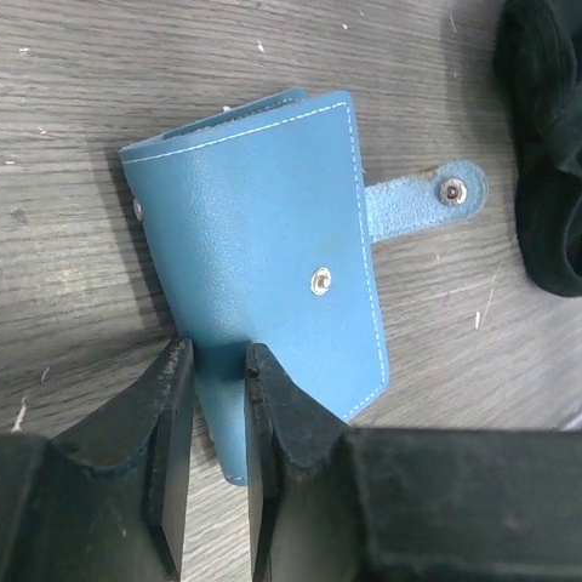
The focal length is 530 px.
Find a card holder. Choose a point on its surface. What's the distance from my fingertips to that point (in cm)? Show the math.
Where the fingertips would meet: at (215, 357), depth: about 14.9 cm
Card holder: at (256, 243), depth: about 14.3 cm
Ahead = object depth - fingertip depth = 14.3 - 14.9 = -0.6 cm
Right of the fingertips: about 1.1 cm
Down from the fingertips: about -3.2 cm
Total distance = sqrt(ahead^2 + right^2 + down^2) = sqrt((-0.6)^2 + 1.1^2 + (-3.2)^2) = 3.4 cm
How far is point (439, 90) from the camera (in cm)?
23.4
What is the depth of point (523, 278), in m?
0.305
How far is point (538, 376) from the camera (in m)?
0.333
